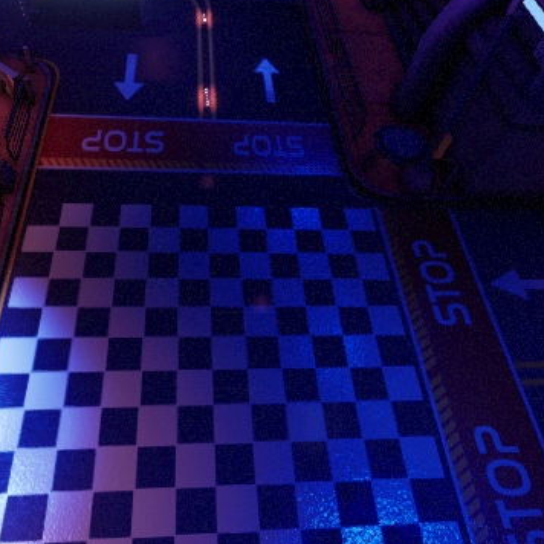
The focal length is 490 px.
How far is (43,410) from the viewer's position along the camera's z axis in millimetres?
11613

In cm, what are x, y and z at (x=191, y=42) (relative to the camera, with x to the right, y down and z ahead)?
(-354, -1003, 2023)

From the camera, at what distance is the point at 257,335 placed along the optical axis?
13594 mm

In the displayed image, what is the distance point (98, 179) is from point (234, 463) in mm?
9673

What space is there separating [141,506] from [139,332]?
4.14 meters

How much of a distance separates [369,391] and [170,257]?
262 inches

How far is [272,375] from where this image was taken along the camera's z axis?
42.9 feet

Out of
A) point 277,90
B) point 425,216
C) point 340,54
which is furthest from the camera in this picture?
point 340,54

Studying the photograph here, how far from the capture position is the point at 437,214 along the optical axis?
17042 millimetres

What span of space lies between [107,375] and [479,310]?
424 inches

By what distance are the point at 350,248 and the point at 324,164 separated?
364 cm

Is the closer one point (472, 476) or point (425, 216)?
point (472, 476)

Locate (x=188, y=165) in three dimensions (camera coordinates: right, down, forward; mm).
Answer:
(-2935, -3723, 16445)

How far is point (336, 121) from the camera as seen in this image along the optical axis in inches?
731

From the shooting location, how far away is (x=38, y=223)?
14.3 meters

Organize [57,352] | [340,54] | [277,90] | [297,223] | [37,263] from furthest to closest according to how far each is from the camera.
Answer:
[340,54], [277,90], [297,223], [37,263], [57,352]

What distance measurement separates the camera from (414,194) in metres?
17.1

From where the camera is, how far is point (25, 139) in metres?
15.7

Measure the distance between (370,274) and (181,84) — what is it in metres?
10.5

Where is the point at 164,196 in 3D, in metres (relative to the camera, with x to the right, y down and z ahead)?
(-3.58, -2.53, 15.59)

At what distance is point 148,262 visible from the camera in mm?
14217

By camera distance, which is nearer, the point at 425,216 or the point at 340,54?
the point at 425,216

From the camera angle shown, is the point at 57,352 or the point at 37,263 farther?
the point at 37,263
